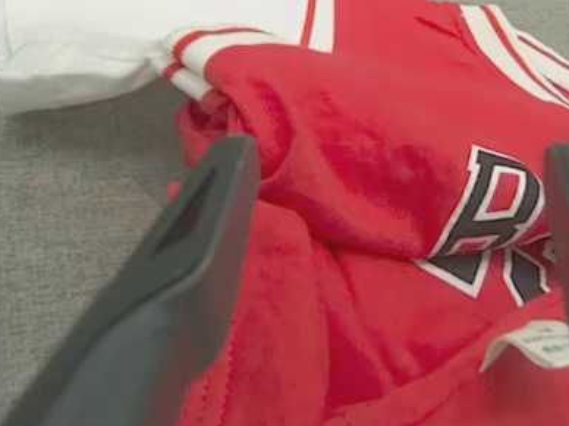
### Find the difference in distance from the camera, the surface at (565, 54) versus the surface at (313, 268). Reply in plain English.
Relative to the camera, the surface at (565, 54) is deeper than the surface at (313, 268) by 15.5 cm.

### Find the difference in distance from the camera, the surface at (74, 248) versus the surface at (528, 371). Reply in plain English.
Relative to the camera, the surface at (74, 248) is deeper than the surface at (528, 371) by 3.3 cm.

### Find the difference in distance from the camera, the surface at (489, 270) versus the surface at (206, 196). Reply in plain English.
Relative to the camera, the surface at (489, 270) is deeper than the surface at (206, 196) by 12.2 cm.

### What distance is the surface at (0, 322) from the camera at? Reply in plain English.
The surface at (0, 322) sits 19.6 cm from the camera.

